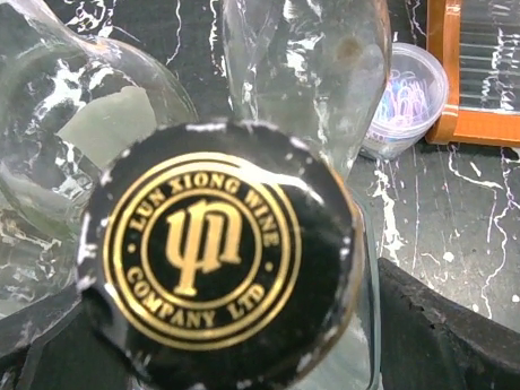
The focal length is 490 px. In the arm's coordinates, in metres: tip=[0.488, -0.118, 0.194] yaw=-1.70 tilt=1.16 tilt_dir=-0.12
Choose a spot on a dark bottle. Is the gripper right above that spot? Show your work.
Dark bottle: pixel (223, 249)
Where the gripper would land: (254, 266)
Gap right in the image ≈ -0.004 m
Gap up in the image ≈ -0.006 m (as if seen from straight overhead; perspective puts the point's pixel above the landing spot)
Image right, in the arm's axes = (cos(yaw), sin(yaw)) = (cos(-1.70), sin(-1.70)) = (-0.129, -0.992)
Image up, in the arm's axes = (-sin(yaw), cos(yaw)) = (0.992, -0.129)
Move = gap right × image right + gap up × image up = -0.004 × (-0.129, -0.992) + (-0.006) × (0.992, -0.129) = (-0.005, 0.005) m
Target = tip + move = (0.488, -0.118) + (-0.005, 0.005) = (0.483, -0.113) m
Length of the move = √((-0.005)² + 0.005²) = 0.007 m
Lined up (within 0.02 m)? 0.007 < 0.02, so yes
